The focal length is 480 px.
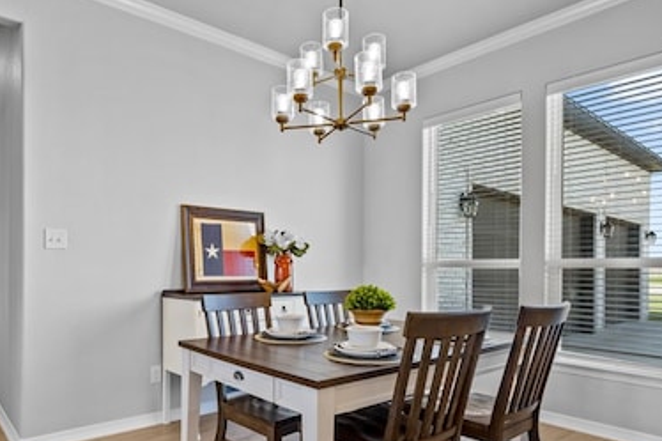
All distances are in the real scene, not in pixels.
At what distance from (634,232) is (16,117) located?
12.8ft

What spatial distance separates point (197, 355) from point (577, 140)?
2.98 metres

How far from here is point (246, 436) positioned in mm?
2951

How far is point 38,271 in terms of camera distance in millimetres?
2683

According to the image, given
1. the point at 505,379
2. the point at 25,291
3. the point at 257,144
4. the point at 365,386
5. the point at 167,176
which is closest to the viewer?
the point at 365,386

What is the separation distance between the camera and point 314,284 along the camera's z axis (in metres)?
4.29

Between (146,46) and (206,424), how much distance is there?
2.63 metres

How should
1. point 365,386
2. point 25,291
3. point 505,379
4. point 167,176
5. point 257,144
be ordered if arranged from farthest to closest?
point 257,144
point 167,176
point 25,291
point 505,379
point 365,386

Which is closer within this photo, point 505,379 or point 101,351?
point 505,379

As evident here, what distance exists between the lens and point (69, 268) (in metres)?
2.82

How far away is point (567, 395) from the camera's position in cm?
340

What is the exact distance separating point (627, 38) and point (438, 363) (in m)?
2.78

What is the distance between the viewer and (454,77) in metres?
4.29

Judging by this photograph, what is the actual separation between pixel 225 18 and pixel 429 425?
9.96 ft

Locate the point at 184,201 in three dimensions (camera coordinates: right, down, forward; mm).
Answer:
(-1068, -131, 3435)

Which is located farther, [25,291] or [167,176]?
[167,176]

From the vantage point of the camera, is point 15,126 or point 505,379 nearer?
point 505,379

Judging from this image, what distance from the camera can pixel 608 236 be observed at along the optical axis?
11.2 feet

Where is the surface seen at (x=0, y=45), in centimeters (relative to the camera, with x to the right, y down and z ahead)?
(-236, -124, 335)

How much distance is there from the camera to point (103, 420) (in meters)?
2.86

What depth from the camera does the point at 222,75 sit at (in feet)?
12.3

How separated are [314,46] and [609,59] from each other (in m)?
2.11

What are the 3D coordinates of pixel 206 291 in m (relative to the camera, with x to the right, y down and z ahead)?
(-0.91, 0.52, 3.38)
